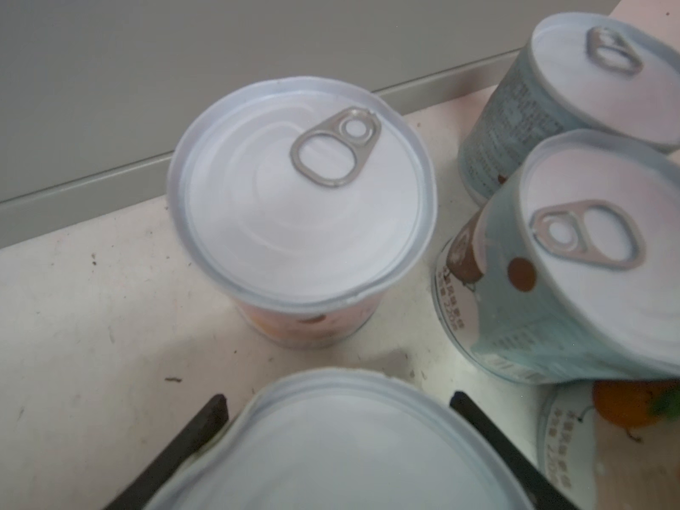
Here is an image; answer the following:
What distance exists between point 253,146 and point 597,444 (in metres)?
0.142

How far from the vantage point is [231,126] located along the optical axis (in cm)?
8.6

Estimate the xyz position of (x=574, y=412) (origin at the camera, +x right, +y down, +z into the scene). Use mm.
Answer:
(87, 55, 108)

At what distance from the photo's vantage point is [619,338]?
0.074 metres

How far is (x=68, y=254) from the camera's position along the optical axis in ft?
0.411

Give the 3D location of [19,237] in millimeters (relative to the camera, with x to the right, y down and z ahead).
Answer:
(-141, -7, 123)

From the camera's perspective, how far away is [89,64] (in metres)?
0.088

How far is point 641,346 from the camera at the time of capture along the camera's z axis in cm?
7.4

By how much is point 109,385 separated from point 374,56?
17.4cm

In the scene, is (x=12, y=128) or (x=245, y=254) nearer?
(x=245, y=254)

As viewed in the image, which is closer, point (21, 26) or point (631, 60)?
point (21, 26)

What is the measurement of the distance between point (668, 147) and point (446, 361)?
0.111 metres

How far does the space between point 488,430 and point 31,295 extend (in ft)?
0.571

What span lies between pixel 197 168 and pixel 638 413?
0.148m

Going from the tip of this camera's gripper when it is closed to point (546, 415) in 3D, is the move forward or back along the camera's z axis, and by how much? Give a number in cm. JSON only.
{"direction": "forward", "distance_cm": 2.4}

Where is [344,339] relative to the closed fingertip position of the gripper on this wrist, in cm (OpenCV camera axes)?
(0.4, -1.5, 2.9)

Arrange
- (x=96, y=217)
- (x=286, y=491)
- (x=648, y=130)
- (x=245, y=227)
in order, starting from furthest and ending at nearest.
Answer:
(x=96, y=217) → (x=648, y=130) → (x=245, y=227) → (x=286, y=491)

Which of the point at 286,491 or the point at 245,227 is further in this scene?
the point at 245,227

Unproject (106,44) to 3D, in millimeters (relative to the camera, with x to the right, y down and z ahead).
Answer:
(-73, -61, 87)

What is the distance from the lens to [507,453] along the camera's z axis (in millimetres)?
66

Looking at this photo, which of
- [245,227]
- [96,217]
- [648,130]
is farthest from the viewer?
[96,217]

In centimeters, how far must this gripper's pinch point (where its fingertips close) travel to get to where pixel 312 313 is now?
4.5

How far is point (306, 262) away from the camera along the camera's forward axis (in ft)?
0.239

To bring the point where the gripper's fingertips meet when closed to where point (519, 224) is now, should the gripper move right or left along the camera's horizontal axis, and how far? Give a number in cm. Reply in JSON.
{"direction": "right", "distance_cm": 5.4}

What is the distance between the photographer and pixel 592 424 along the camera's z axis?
0.329ft

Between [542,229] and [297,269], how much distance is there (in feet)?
0.234

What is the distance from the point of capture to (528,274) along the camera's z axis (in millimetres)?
83
